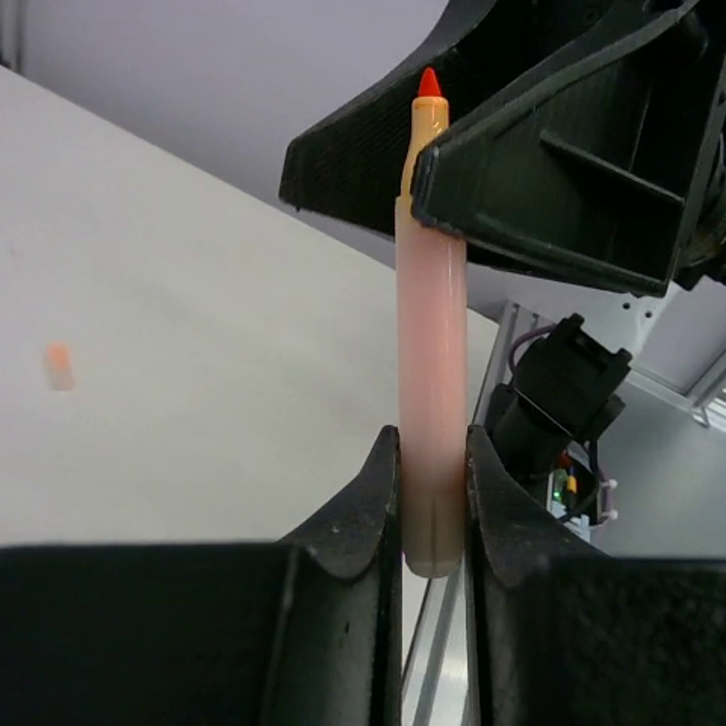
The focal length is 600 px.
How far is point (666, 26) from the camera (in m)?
0.129
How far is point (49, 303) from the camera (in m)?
0.464
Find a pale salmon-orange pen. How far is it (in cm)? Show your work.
Pixel: (430, 333)
Opposite edges: (428, 68), (436, 576)
Apparent span = sqrt((436 - 428)^2 + (576 - 68)^2) = 508 px
Actual span ≈ 10.6 cm
Depth = focal length * actual span / apparent span = 600 * 10.6 / 508 = 12.5 cm
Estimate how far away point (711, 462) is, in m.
0.716
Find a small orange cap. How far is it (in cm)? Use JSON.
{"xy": [58, 365], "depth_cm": 42.5}
